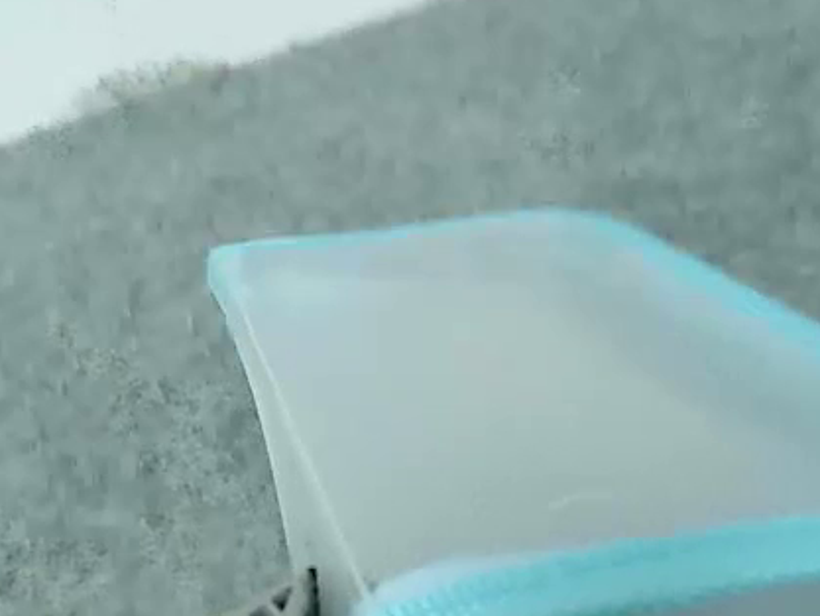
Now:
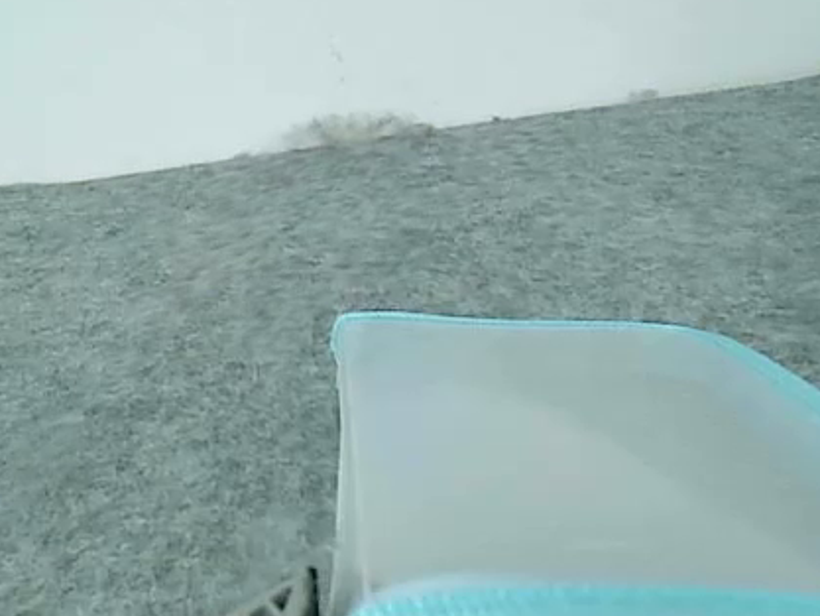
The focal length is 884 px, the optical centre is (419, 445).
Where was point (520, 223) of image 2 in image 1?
[328, 152]
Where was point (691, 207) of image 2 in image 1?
[498, 105]
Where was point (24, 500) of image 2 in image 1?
out of view
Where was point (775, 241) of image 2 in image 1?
[582, 125]
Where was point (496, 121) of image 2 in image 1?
[292, 47]
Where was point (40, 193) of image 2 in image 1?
out of view
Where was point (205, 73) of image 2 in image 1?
out of view
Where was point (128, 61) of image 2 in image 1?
out of view
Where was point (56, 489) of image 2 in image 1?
out of view
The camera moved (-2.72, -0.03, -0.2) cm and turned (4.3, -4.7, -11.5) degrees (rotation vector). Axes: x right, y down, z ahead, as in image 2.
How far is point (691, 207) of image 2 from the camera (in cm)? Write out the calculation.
Match in image 1: (498, 105)
Lens distortion: small
Without the rotation = (498, 105) rotated by (-4.3, 4.7, 11.5) degrees = (628, 204)
Disparity in x = 628 - 691 = -63 px
Pixels from centre = 628 - 419 = 209 px
Depth = (focal length * move right - pixels from centre * move ahead) / disparity = (884 * (-2.72) - 209 * (-0.2)) / (-63) = (-2404.48 - (-41.8)) / (-63) = -2362.68 / (-63) = 37.5 cm
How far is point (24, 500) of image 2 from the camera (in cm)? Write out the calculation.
Match in image 1: out of view, so can't triangulate
Depth ≈ 27.2 cm
